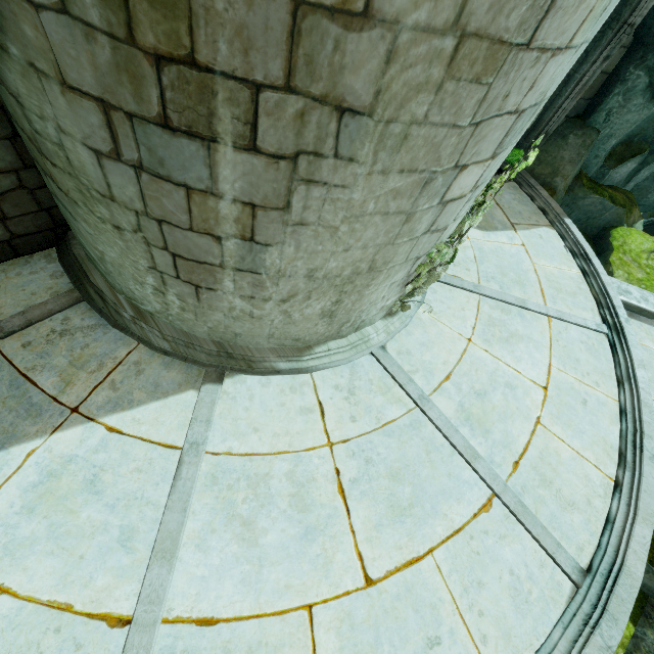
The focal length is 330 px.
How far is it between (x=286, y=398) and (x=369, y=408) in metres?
1.13

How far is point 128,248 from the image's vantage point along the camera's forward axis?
3.13 meters

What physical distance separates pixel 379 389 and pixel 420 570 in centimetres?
208

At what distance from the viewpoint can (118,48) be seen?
172 centimetres

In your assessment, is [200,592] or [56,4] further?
[200,592]

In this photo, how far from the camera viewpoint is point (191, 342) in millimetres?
4137

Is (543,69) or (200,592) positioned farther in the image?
(200,592)

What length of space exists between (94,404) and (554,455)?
19.9 feet

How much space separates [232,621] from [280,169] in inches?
154

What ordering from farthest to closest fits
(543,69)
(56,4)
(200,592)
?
1. (200,592)
2. (543,69)
3. (56,4)

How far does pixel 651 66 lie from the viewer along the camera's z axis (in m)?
6.87

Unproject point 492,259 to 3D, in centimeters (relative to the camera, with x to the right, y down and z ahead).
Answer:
(342, -141, 677)

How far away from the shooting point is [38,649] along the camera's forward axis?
267 centimetres

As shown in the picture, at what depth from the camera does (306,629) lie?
311cm

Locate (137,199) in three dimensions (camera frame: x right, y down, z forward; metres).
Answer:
(-1.48, -0.99, 2.56)

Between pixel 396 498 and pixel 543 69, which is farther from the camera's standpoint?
pixel 396 498

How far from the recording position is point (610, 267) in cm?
862

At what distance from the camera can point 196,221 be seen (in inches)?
102

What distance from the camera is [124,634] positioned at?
9.27ft

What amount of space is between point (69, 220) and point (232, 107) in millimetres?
2937

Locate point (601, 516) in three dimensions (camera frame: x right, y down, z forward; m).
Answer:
(3.69, 2.55, 4.40)

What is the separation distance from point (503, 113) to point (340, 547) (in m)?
4.24

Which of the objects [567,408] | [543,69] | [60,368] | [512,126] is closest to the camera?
[543,69]
